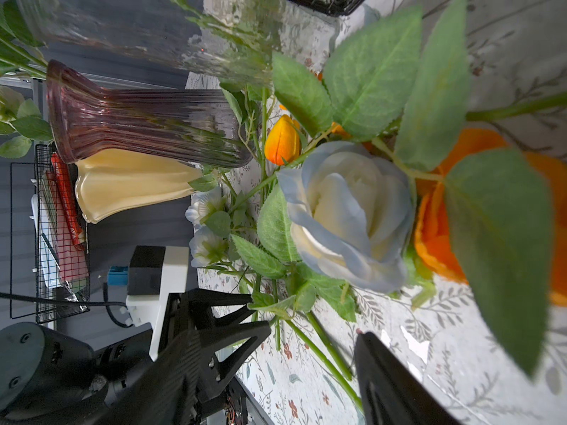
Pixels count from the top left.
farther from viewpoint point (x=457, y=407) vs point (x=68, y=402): Point (x=68, y=402)
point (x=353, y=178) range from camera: 11.4 cm
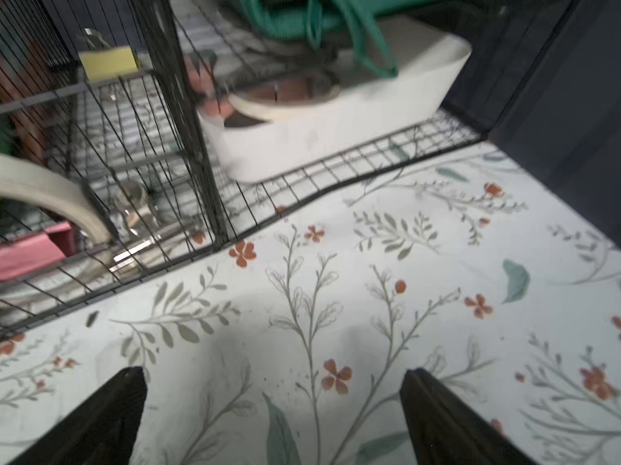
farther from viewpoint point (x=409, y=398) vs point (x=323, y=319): Point (x=323, y=319)
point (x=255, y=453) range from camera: 11.3 cm
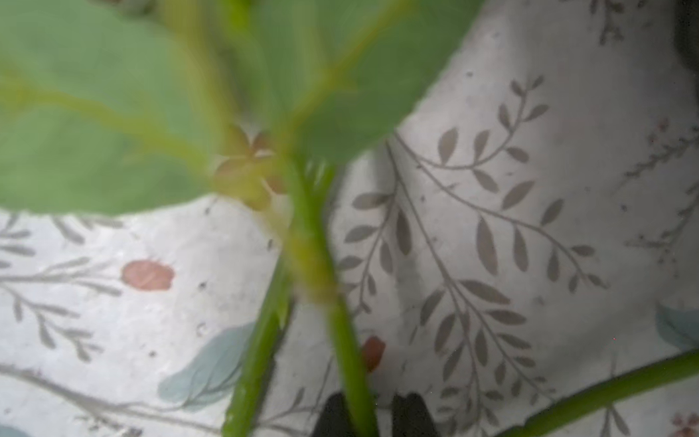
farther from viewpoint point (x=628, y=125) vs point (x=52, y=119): Point (x=628, y=125)
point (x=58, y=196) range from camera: 7.7 cm
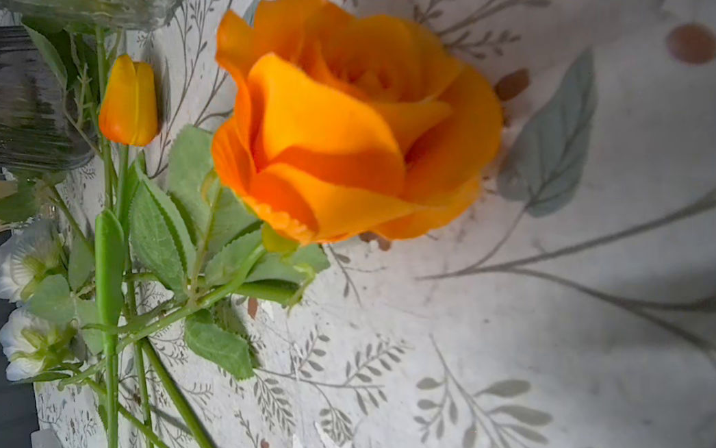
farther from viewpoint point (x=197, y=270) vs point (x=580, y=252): Point (x=197, y=270)
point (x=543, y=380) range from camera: 12.5 cm
